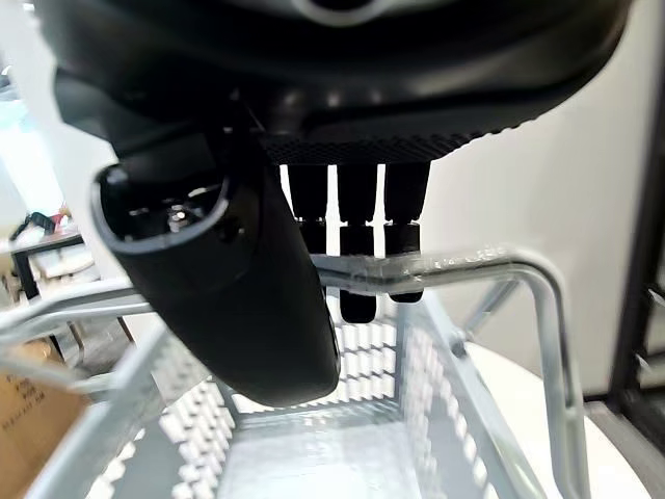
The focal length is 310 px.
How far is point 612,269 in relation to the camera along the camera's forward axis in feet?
2.421

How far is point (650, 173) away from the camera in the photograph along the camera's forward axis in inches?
26.20

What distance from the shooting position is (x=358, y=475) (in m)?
0.354

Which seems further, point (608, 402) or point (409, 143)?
point (608, 402)

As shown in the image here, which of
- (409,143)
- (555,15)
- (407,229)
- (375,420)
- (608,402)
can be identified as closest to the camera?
(555,15)

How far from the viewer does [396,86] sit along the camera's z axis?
0.163ft

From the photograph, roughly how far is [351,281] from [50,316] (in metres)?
0.159

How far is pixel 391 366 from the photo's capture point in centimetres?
40.0

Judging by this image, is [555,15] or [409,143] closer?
[555,15]

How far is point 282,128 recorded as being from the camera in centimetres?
5.5

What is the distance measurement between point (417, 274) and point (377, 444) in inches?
14.02

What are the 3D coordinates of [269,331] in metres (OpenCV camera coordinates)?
(-0.013, 0.015, 0.068)

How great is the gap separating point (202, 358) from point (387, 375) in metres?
0.376

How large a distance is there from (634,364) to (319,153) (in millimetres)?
1106

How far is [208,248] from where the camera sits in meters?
0.053

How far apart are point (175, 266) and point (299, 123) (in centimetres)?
3.3

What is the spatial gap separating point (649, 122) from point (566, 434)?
853 mm

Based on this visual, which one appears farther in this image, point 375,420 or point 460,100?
point 375,420

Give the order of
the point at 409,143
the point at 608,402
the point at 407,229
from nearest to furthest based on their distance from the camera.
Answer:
the point at 409,143 → the point at 407,229 → the point at 608,402

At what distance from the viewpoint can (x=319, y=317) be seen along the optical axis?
0.076 metres

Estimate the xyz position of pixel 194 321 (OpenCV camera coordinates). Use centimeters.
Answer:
(-2.7, 1.2, 6.2)

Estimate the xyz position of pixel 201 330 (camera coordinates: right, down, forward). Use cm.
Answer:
(-2.6, 1.4, 6.4)

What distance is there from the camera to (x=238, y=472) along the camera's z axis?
0.366 meters
